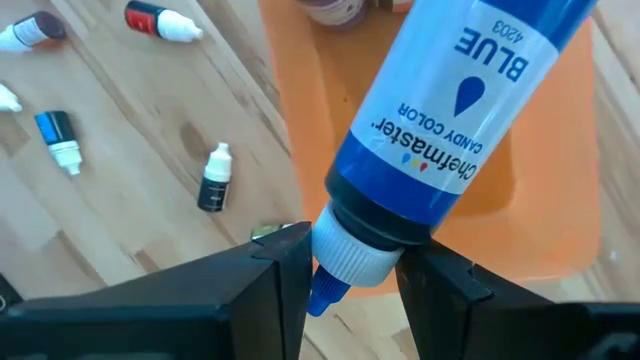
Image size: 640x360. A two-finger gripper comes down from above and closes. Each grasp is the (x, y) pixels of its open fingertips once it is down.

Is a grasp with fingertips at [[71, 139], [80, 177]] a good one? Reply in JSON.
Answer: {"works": false, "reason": "finger_hits_object"}

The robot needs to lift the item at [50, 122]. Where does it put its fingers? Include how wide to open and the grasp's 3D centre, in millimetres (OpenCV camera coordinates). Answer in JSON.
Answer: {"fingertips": [[46, 152], [94, 126]], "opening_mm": 54, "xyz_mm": [-201, -32, 251]}

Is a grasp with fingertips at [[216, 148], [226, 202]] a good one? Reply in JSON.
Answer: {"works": false, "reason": "too_narrow"}

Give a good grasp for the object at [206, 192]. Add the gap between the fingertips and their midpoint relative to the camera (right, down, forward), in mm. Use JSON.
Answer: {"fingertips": [[196, 167], [246, 184]], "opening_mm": 40, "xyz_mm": [-76, -3, 233]}

